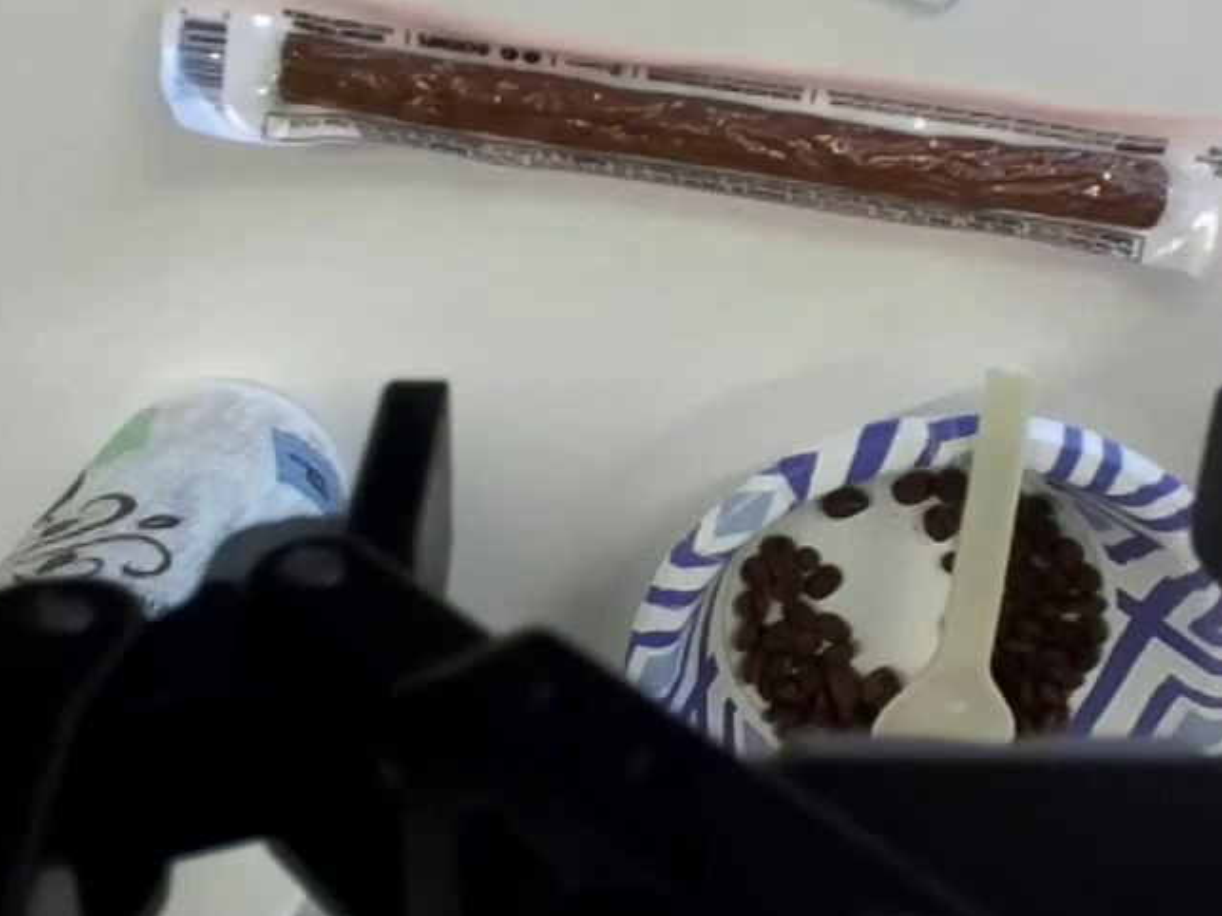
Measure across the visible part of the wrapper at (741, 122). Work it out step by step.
Physical size ~ 2.7 cm
Opposite edges: (731, 194), (749, 70)
Size in the image = sqrt((749 - 731)**2 + (194 - 70)**2) = 125 px
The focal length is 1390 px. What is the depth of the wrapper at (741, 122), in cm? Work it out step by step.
Distance = focal length * physical size / size in the image = 1390 * 2.7 / 125 = 30.0 cm
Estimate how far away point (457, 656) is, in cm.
9.7
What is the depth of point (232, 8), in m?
0.30
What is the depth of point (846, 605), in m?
0.37
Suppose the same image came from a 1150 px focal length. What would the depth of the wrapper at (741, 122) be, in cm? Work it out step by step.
Distance = focal length * physical size / size in the image = 1150 * 2.7 / 125 = 24.8 cm
